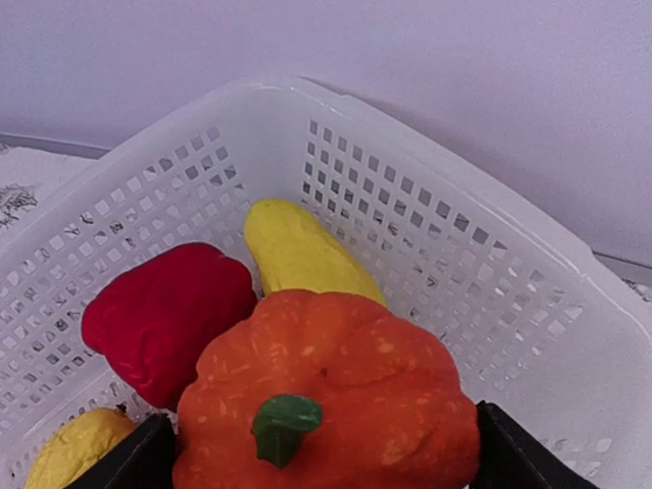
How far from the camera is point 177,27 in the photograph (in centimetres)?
22.7

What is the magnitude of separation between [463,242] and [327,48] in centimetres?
13.3

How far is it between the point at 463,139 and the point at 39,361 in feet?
0.95

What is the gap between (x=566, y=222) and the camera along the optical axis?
10.09 inches

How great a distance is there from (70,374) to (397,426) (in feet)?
0.73

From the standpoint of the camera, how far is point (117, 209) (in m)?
0.19

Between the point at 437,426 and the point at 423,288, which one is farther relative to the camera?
the point at 423,288

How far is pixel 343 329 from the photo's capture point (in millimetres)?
90

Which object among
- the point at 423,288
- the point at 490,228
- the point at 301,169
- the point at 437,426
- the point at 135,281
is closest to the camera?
the point at 437,426

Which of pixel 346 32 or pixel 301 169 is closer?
pixel 346 32

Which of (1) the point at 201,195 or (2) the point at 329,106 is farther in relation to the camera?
(1) the point at 201,195

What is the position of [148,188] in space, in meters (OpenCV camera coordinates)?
(-0.094, -0.029, 0.198)

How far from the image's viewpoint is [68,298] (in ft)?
0.62

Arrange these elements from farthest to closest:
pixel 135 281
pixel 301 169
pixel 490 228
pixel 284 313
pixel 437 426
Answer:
1. pixel 301 169
2. pixel 135 281
3. pixel 490 228
4. pixel 284 313
5. pixel 437 426

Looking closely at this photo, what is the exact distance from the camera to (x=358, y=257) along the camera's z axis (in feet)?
0.78

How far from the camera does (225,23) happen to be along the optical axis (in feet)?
0.71

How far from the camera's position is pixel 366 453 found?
0.07m

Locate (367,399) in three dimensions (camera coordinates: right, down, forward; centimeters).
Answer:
(0.8, 3.1, 7.6)

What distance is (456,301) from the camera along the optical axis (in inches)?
7.82

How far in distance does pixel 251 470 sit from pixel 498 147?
226 mm

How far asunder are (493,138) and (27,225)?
265 millimetres

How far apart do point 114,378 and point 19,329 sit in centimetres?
6.9

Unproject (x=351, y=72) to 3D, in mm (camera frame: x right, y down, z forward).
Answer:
(16, -101, 222)
